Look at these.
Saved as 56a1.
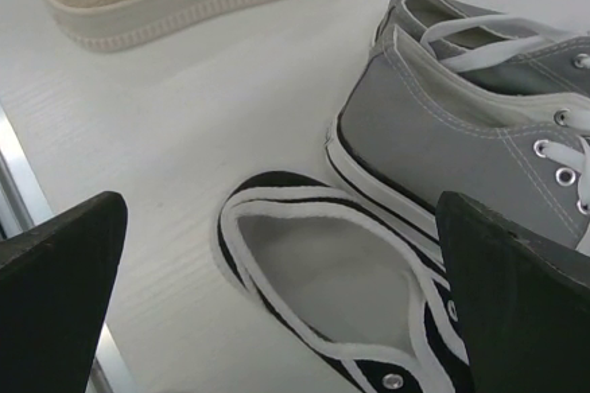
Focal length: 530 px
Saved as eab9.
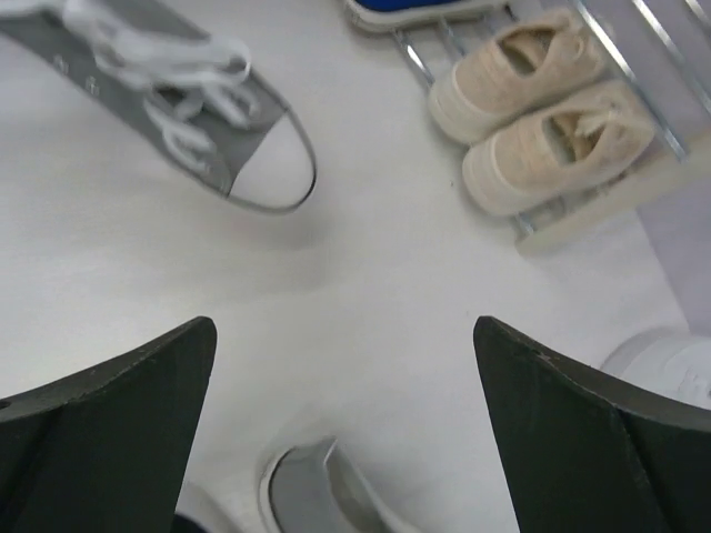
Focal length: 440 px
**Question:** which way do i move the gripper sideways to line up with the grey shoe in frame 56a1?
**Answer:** right

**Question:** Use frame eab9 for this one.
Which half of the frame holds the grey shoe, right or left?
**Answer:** left

